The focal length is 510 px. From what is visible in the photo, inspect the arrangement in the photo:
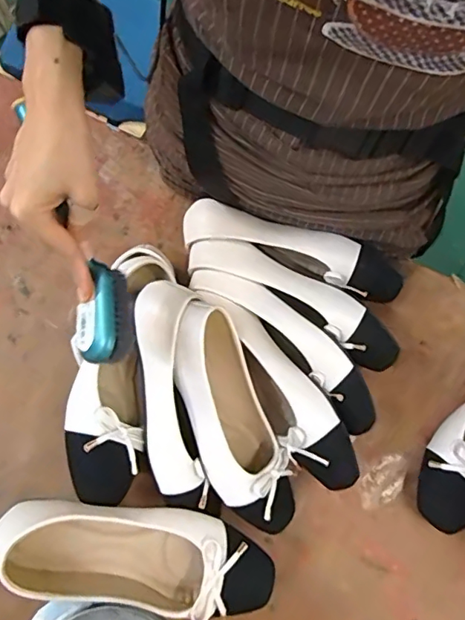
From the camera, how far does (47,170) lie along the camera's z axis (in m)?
0.34

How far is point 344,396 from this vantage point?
1.725 ft

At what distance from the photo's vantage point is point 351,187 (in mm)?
447

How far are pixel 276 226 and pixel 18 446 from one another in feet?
1.24

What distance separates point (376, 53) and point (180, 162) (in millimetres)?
322

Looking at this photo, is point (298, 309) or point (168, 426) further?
point (298, 309)

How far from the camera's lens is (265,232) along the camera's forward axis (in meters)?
0.56

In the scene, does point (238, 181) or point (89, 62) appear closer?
point (89, 62)

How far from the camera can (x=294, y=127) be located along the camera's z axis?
0.40 meters

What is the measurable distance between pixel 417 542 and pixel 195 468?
263 millimetres

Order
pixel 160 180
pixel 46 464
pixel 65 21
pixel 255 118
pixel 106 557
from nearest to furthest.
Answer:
1. pixel 65 21
2. pixel 255 118
3. pixel 106 557
4. pixel 46 464
5. pixel 160 180

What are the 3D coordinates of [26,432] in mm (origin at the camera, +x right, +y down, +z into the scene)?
(-232, 137, 564)

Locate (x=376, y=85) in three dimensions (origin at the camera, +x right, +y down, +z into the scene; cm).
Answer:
(8.6, -13.6, 30.5)

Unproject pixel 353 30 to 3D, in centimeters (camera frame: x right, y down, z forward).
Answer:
(6.3, -14.6, 26.3)

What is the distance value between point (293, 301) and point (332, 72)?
27.8cm

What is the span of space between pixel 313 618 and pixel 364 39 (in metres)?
0.54

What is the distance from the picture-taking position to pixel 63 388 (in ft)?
1.90

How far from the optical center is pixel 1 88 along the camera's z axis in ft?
2.16

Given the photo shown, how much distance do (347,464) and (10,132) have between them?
585 millimetres

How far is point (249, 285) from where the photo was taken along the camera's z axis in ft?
1.82

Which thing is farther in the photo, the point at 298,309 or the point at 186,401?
the point at 298,309

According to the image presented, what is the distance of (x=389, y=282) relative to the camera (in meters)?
0.58

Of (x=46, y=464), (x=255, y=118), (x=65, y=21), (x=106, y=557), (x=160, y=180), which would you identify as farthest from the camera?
(x=160, y=180)
